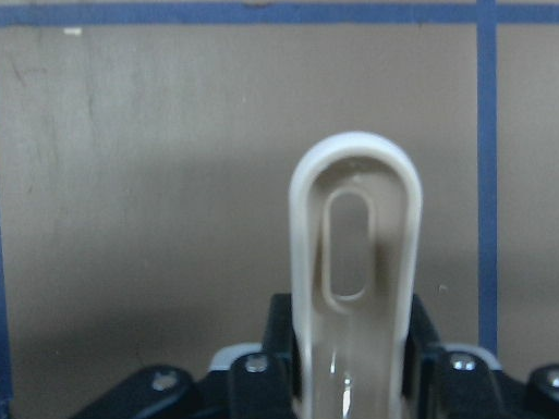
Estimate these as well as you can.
i need the depth for pixel (250, 116)
Answer:
240 mm
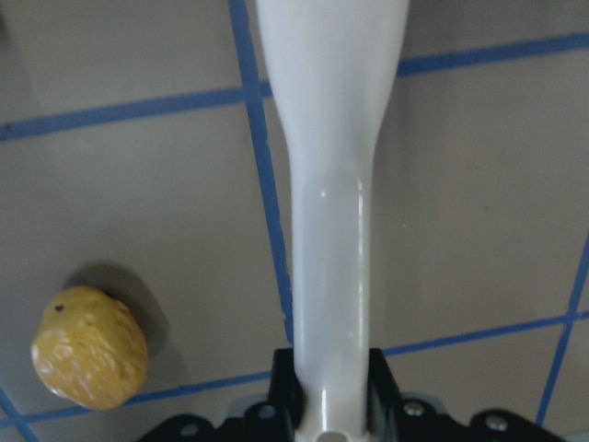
i need the depth for pixel (10, 300)
Answer:
299 mm
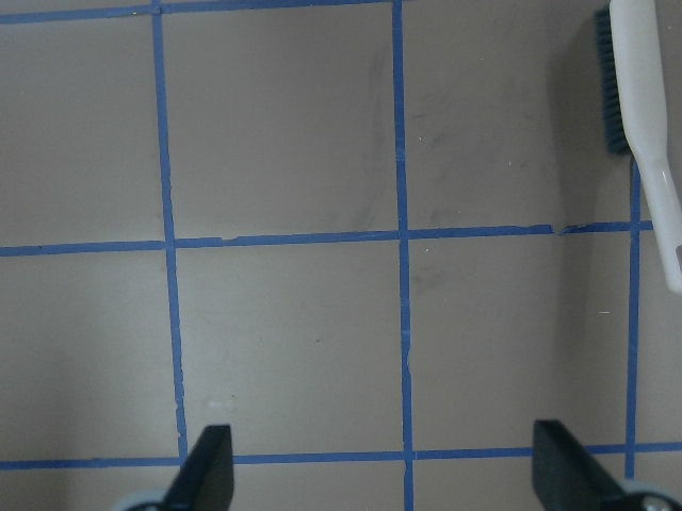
i need the depth for pixel (117, 85)
Answer:
506 mm
